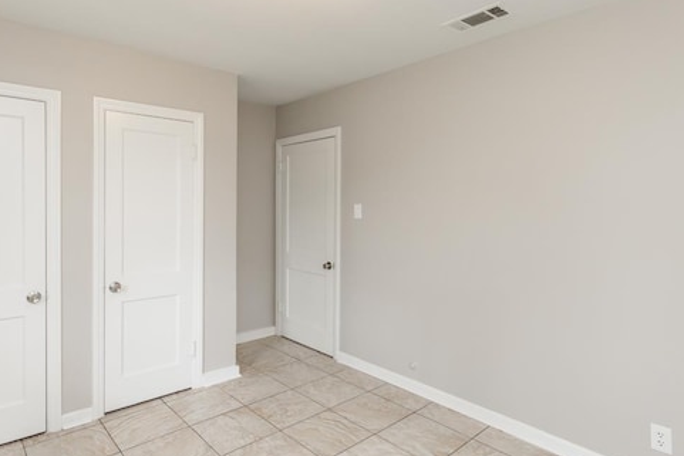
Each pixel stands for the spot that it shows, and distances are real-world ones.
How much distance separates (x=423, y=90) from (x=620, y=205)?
1.52 metres

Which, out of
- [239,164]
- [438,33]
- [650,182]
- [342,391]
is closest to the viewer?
[650,182]

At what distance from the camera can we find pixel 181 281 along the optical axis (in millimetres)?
3156

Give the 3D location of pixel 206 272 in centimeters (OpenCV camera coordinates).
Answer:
(-106, 34, 328)

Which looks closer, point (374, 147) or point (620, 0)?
point (620, 0)

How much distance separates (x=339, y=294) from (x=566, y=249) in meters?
1.94

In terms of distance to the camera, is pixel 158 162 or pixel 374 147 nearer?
pixel 158 162

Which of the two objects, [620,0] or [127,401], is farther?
[127,401]

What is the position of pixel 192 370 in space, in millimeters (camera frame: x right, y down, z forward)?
(-1161, 1098, 3248)

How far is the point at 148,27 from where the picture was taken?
2.51 metres

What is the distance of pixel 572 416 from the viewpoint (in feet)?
8.36

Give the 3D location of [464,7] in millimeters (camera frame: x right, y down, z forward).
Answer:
(658, -1203, 2377)

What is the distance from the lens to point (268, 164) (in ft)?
14.8

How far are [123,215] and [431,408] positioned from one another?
2.54 m

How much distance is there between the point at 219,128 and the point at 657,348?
3.07 metres

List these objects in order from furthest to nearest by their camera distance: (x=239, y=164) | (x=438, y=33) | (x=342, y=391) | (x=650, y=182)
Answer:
1. (x=239, y=164)
2. (x=342, y=391)
3. (x=438, y=33)
4. (x=650, y=182)

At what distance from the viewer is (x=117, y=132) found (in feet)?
9.17

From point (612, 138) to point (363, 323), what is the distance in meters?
2.25

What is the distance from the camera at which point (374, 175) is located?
11.8 ft

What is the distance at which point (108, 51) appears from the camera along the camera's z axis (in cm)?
273

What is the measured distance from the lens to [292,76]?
348cm

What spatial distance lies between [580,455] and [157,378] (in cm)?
274

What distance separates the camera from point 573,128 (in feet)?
8.20
